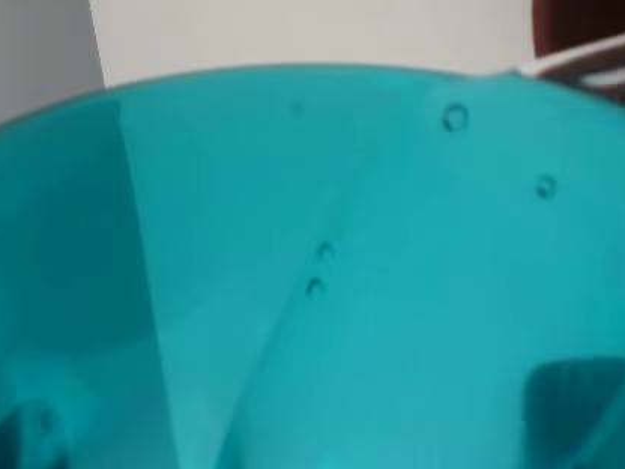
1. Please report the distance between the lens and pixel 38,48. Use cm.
57.6 cm.
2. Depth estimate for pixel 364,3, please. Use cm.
29.8 cm.
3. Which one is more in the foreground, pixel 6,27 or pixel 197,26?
Pixel 197,26.
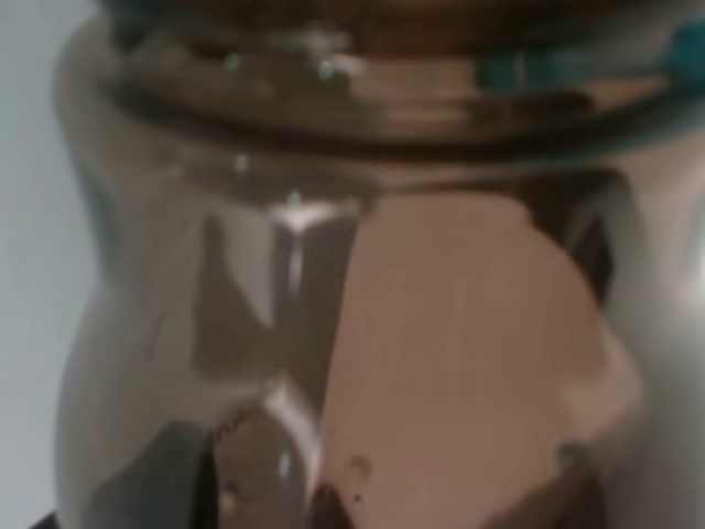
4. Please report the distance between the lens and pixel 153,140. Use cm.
32.1 cm.
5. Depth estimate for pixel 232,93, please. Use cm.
32.8 cm.
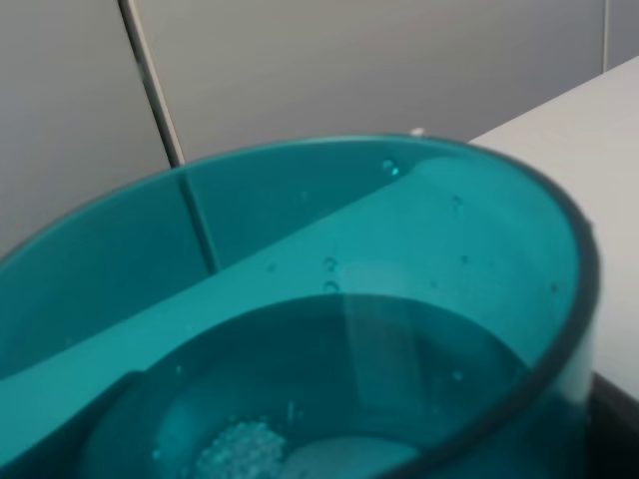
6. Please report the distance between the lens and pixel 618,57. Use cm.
52.7 cm.
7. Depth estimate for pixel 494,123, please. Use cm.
50.3 cm.
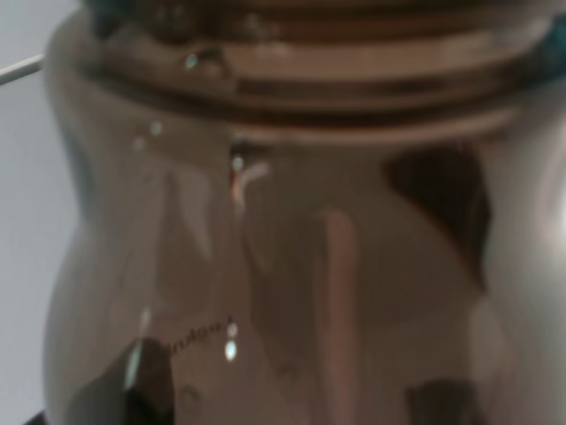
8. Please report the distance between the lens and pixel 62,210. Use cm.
32.6 cm.
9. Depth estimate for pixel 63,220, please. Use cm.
32.4 cm.
